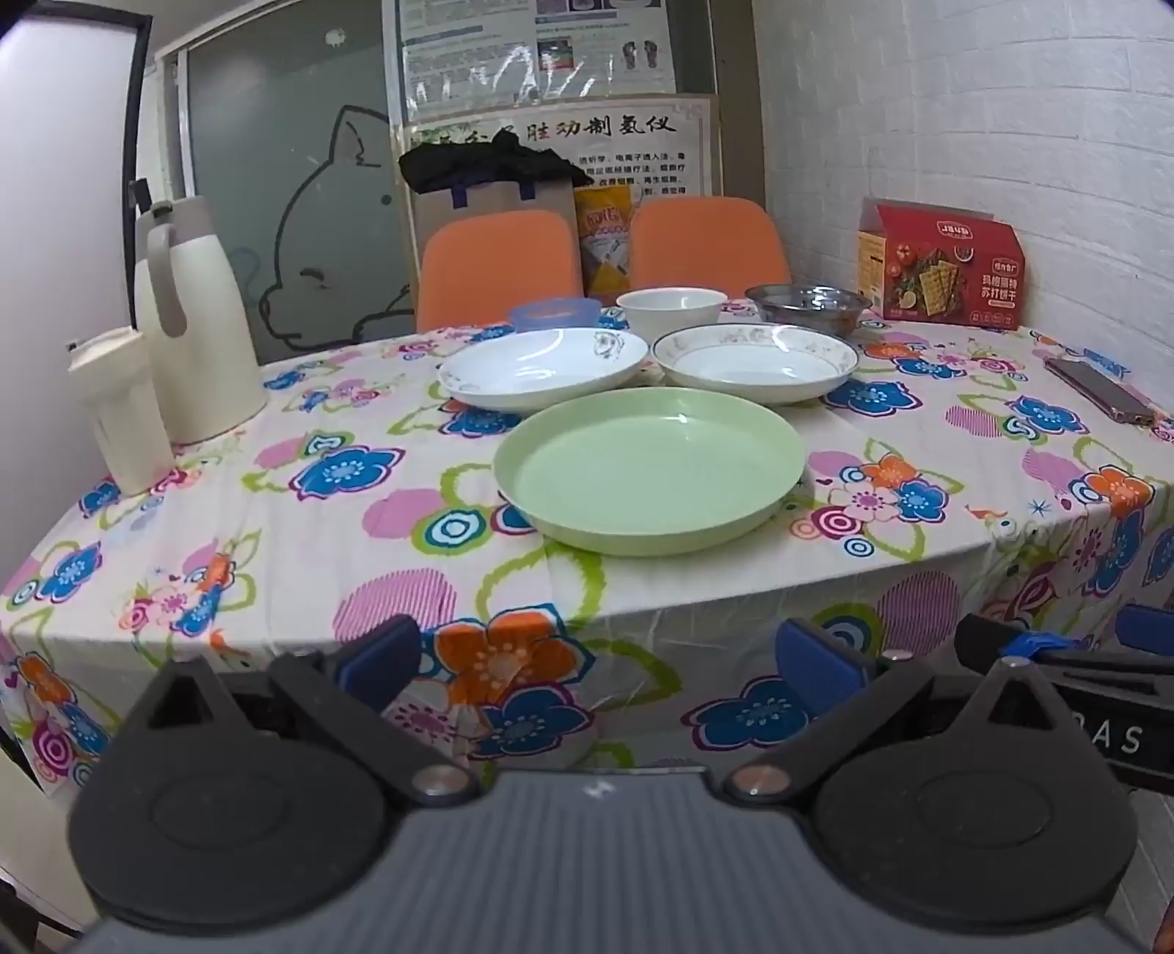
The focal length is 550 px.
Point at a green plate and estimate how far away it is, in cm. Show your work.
Location: (649, 470)
Edge pixels: (495, 477), (805, 467)
Apparent size = √((805 − 495)² + (477 − 467)²) = 310 px
Real size ≈ 17.3 cm
Distance from the camera = focal length × real size / apparent size = 550 × 17.3 / 310 = 30.7 cm
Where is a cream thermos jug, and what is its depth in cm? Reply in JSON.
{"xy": [194, 323], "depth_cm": 40.8}
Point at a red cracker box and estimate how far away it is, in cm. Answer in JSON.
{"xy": [943, 264], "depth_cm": 56.9}
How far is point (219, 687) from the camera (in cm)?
7.1
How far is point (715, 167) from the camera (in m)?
1.408
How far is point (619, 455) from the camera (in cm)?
34.8
